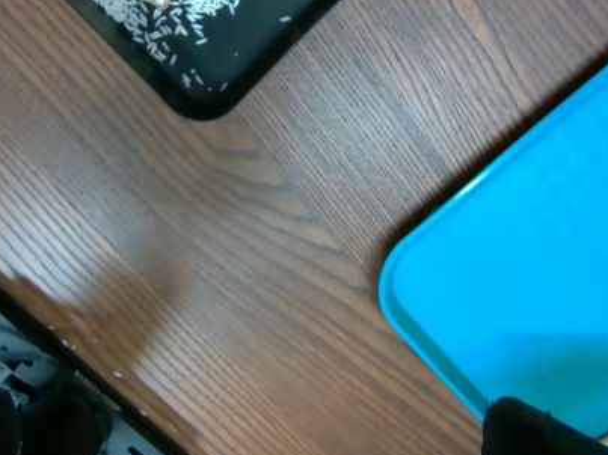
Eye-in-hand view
Question: What's the depth of the spot at pixel (162,208) in this frame?
Answer: Approximately 0.334 meters.

Question: What depth does the camera see the spot at pixel (571,424) at?
Answer: It's about 0.424 meters away.

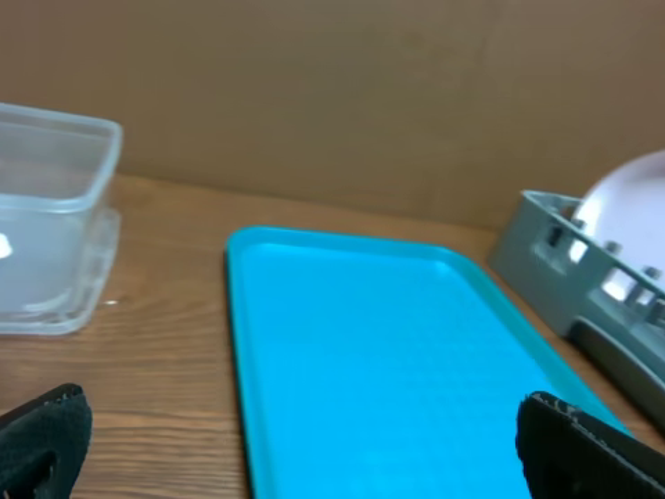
Question: What's the depth of the spot at pixel (14,51) in this frame?
Answer: Approximately 0.471 meters.

Question: What depth does the camera see the spot at pixel (312,216) at?
Answer: It's about 0.605 meters away.

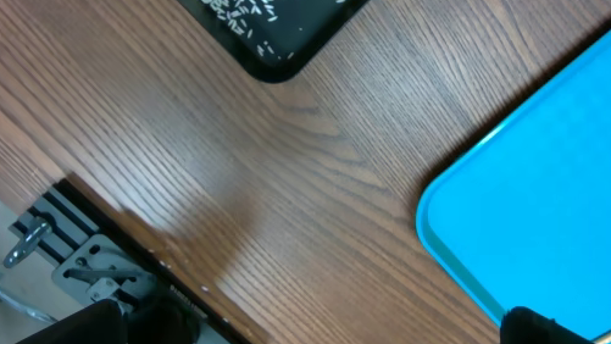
Question: What's the depth of the spot at pixel (120,121) in this frame?
Answer: Approximately 0.336 meters.

Question: What depth does the camera see the spot at pixel (517,299) at?
Answer: It's about 0.383 meters away.

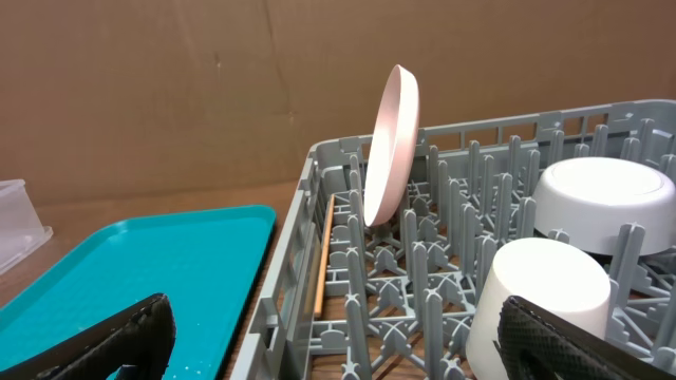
Question: What's the depth of the spot at pixel (575,84) in this frame?
Answer: Approximately 0.540 meters.

Question: What depth does the camera see the spot at pixel (110,182) at?
Answer: It's about 0.689 meters away.

